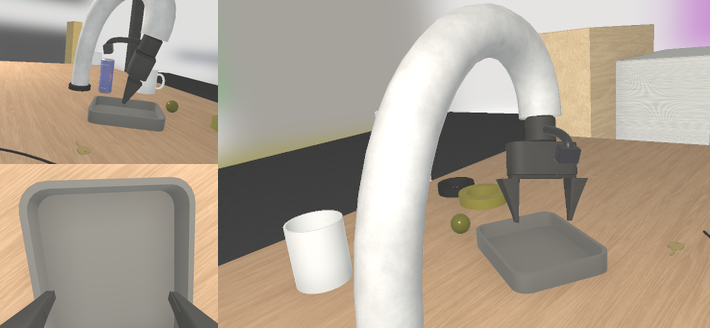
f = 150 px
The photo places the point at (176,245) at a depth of 177 millimetres.
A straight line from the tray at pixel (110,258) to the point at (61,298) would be 72 millimetres long.
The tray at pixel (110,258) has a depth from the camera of 174 millimetres.
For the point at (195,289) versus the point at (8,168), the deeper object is the point at (195,289).
